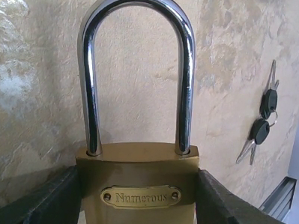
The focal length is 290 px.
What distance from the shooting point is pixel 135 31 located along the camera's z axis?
0.163 meters

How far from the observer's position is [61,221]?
0.108m

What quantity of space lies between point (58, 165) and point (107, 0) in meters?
0.081

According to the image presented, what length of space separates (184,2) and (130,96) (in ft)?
0.242

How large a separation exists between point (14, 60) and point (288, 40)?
0.363 metres

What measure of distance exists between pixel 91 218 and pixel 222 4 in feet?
0.607

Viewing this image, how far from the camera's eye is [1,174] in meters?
0.120

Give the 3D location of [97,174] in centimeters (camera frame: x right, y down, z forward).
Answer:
(-2.4, 2.9, 13.5)

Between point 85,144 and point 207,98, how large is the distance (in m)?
0.127

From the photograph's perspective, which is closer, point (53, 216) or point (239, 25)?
point (53, 216)

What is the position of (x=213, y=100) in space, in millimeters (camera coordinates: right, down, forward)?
(56, -10, 255)

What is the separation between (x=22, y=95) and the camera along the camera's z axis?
0.395ft

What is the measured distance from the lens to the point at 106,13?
0.349 feet

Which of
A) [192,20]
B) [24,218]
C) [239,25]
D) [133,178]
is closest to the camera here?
[24,218]

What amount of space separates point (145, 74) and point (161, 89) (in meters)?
0.020

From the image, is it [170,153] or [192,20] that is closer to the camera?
[170,153]

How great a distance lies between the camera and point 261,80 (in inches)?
13.23

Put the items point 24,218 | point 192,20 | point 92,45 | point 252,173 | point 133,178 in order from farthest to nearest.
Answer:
point 252,173
point 192,20
point 133,178
point 92,45
point 24,218

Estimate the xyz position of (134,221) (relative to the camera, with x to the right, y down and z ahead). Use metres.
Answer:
(-0.007, 0.055, 0.144)

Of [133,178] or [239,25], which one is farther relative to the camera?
[239,25]

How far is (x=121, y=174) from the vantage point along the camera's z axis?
13.3 cm

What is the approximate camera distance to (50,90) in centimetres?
13.0

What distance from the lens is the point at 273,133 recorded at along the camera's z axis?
430 millimetres
